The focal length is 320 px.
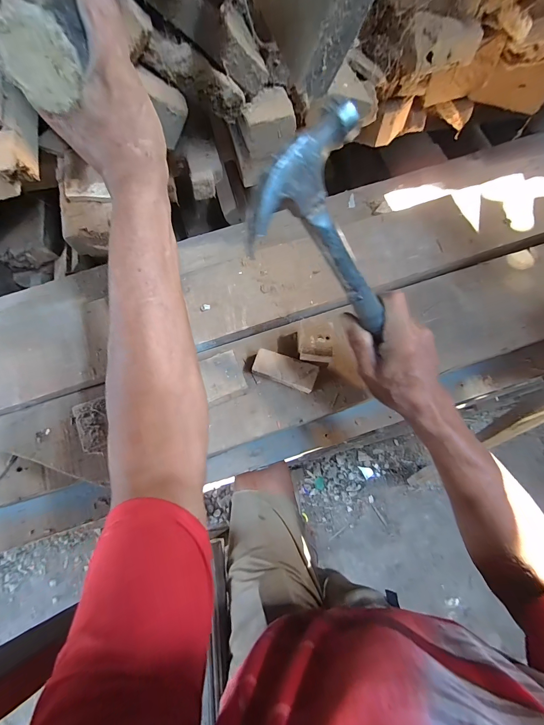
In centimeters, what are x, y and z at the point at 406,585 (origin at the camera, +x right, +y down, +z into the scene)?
(64.8, 108.1, 153.2)

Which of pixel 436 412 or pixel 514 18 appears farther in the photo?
pixel 514 18

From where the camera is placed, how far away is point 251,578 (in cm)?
46.9

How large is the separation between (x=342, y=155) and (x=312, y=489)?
1465mm

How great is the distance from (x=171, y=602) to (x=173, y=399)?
142 mm

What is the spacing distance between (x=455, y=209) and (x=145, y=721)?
0.69 metres

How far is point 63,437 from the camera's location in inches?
17.55

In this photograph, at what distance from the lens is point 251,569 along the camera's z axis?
47.5cm

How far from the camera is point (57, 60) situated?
18.4cm

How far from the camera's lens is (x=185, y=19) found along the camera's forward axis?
338 mm

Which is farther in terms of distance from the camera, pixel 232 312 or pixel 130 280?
pixel 232 312

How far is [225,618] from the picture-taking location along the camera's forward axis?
1.592 feet

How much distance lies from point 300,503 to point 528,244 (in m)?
1.46

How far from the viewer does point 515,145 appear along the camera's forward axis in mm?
693

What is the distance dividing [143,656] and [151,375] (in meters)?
0.18

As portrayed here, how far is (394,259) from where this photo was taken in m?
0.51

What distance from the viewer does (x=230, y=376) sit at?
16.70 inches

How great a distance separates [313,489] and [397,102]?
1.57m

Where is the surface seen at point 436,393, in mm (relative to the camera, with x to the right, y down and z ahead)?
(172, 32, 332)

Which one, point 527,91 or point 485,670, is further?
point 527,91

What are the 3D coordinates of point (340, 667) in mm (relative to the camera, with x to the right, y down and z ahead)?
(47, 213, 220)

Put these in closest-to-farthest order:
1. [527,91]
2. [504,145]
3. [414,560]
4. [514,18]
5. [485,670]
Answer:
[485,670] → [514,18] → [527,91] → [504,145] → [414,560]

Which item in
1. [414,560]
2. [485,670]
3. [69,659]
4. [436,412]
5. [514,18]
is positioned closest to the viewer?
[69,659]
